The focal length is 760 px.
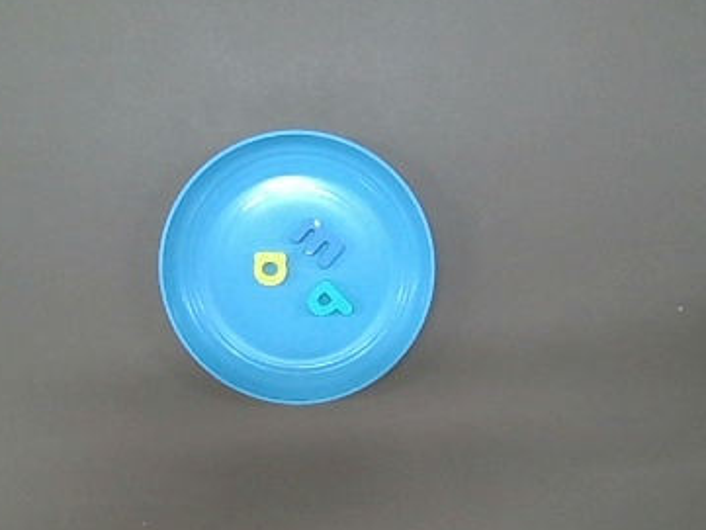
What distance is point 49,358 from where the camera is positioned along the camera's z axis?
562mm

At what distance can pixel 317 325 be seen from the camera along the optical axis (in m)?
0.560

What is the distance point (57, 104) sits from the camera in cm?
54.6

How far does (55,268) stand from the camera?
1.825 feet

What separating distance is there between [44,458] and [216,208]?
0.237 metres

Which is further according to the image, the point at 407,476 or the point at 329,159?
the point at 407,476

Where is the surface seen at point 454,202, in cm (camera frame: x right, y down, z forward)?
(7.4, -4.6, 56.5)

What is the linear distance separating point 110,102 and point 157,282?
135mm

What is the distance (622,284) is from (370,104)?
0.232m

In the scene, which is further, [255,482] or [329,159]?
[255,482]

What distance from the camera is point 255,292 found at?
55.5cm

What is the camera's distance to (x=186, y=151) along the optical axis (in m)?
0.554

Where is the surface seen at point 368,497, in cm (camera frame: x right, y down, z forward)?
(1.2, 18.1, 58.2)

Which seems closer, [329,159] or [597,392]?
[329,159]

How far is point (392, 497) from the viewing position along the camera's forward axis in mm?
583

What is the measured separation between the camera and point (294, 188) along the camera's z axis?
549 mm

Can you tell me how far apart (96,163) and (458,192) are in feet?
0.875

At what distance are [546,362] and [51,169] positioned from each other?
397mm

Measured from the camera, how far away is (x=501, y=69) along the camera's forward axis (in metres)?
0.559

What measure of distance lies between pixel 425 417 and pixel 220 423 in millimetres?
157

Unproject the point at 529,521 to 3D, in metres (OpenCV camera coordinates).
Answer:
(0.137, 0.200, 0.590)
